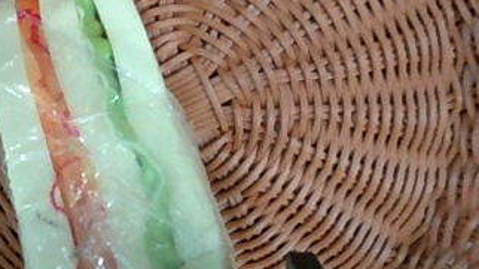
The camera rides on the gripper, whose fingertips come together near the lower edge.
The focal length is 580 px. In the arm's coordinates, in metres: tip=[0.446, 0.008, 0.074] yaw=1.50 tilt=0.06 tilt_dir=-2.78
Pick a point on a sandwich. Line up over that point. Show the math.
Sandwich: pixel (115, 226)
Spot straight below the gripper: (120, 262)
Gap right in the image: about 0.001 m
Gap up in the image: about 0.019 m
Image right, in the arm's axes = (cos(yaw), sin(yaw)) = (cos(1.50), sin(1.50)) = (0.071, 0.997)
Image up, in the arm's axes = (-sin(yaw), cos(yaw)) = (-0.997, 0.071)
Move = gap right * image right + gap up * image up = 0.001 * (0.071, 0.997) + 0.019 * (-0.997, 0.071) = (-0.019, 0.002) m
Goal = tip + move = (0.446, 0.008) + (-0.019, 0.002) = (0.427, 0.010) m
Distance to move = sqrt((-0.019)^2 + 0.002^2) = 0.019 m
Already lined up (within 0.02 m)? 0.019 < 0.02, so yes
